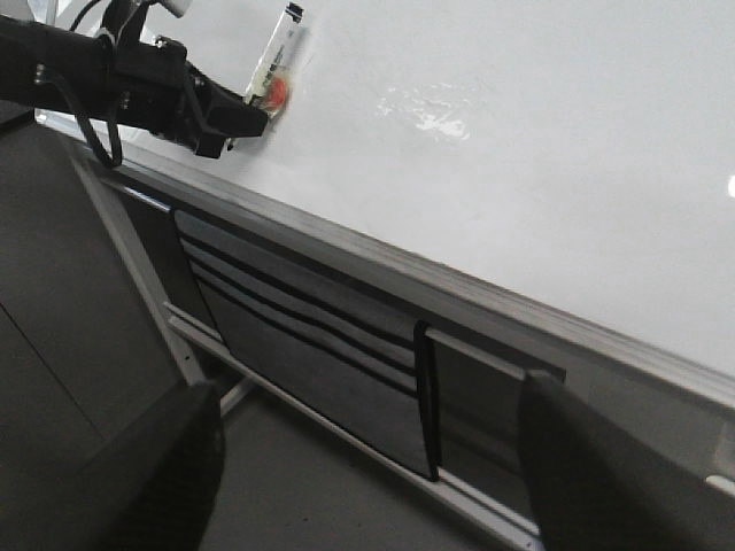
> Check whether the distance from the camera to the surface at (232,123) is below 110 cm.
Yes
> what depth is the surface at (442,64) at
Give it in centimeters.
Approx. 40.4 cm
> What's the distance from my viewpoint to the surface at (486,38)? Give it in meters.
Approx. 0.383 m
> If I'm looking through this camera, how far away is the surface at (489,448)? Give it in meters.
Approx. 0.596 m
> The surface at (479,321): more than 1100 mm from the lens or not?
No
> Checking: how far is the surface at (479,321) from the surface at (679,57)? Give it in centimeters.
Approx. 22.1 cm
